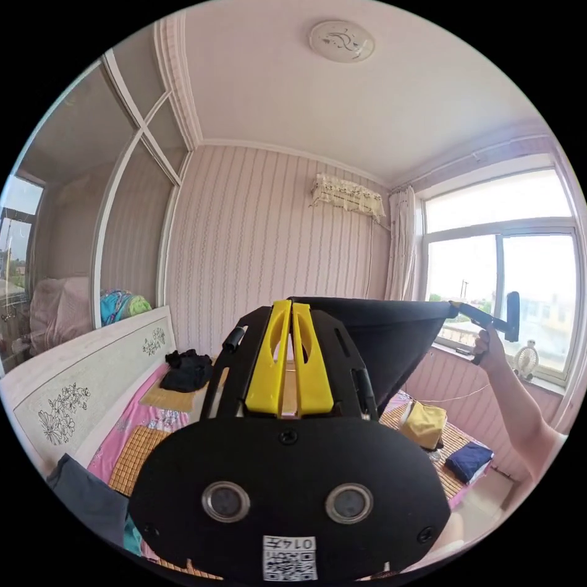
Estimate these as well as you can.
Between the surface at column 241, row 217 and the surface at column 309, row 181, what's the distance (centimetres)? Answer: Approx. 82.1 centimetres.
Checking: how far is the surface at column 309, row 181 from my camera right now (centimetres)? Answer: Approx. 162.5 centimetres.
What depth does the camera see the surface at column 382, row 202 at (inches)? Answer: Approx. 75.0 inches.
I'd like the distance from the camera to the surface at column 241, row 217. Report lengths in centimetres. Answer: Approx. 147.4 centimetres.
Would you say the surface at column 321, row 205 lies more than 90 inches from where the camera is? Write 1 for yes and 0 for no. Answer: 0
